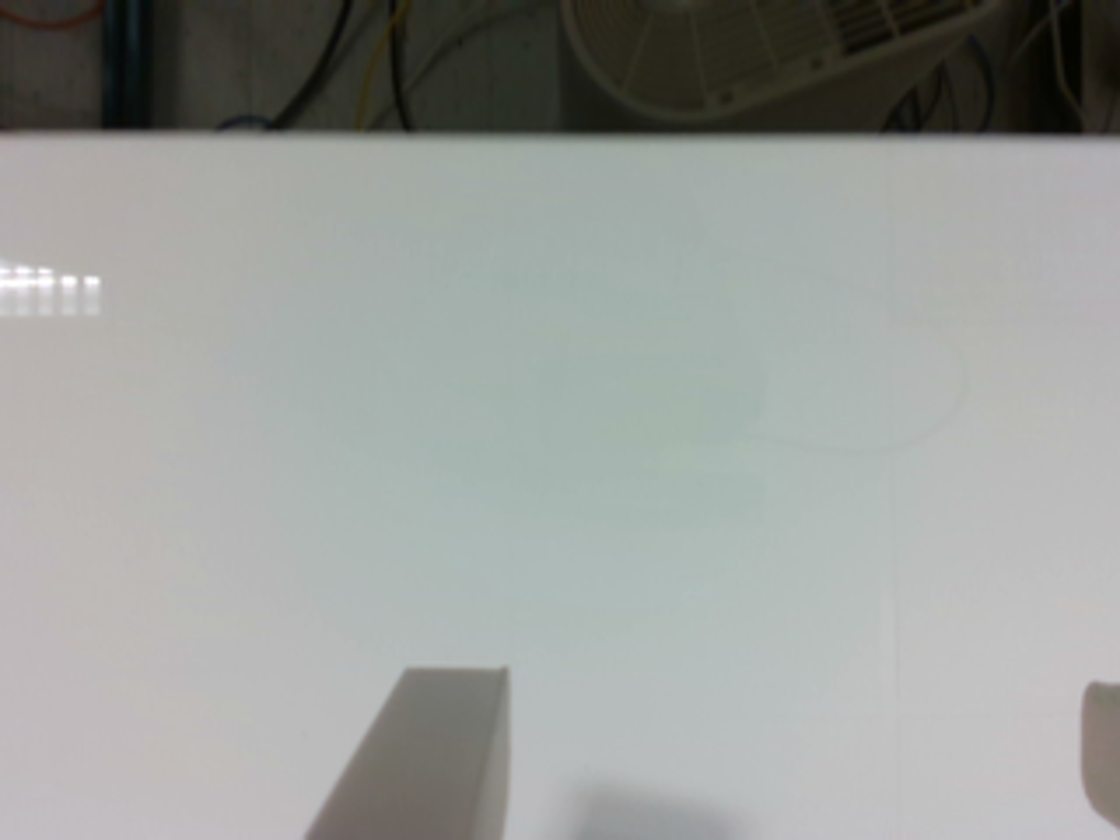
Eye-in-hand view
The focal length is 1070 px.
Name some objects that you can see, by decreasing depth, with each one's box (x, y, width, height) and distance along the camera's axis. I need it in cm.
- black cable: [388, 0, 28, 133]; 143.5 cm
- black cable: [270, 0, 84, 130]; 143.2 cm
- beige electric fan: [560, 0, 441, 133]; 98.7 cm

